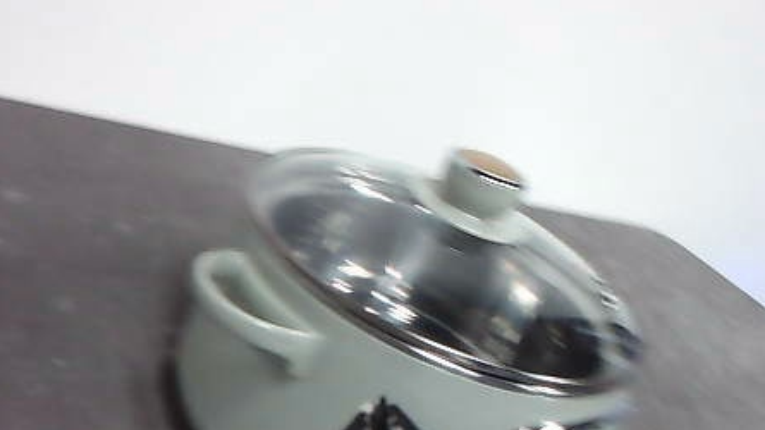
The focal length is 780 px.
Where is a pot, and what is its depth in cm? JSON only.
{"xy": [318, 379], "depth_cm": 34.7}
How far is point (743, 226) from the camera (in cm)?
134.4
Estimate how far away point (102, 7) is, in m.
0.746
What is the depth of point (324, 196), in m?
0.476
